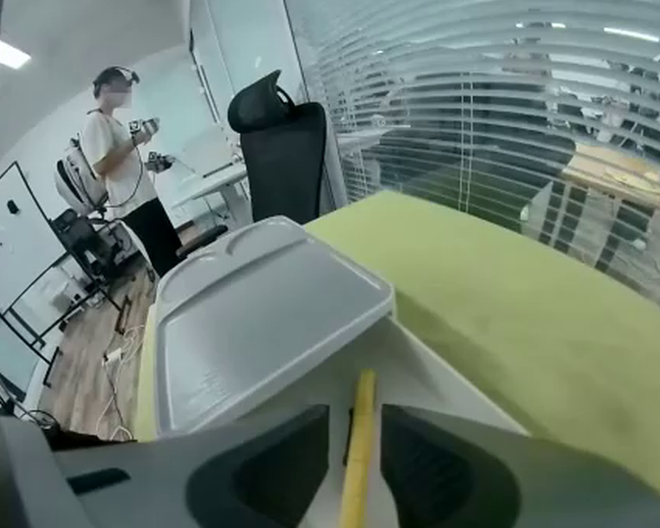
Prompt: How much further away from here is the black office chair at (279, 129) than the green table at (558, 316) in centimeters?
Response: 57.7

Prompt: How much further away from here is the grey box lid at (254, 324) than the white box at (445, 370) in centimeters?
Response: 5.4

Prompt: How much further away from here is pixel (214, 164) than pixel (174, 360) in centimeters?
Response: 122.8

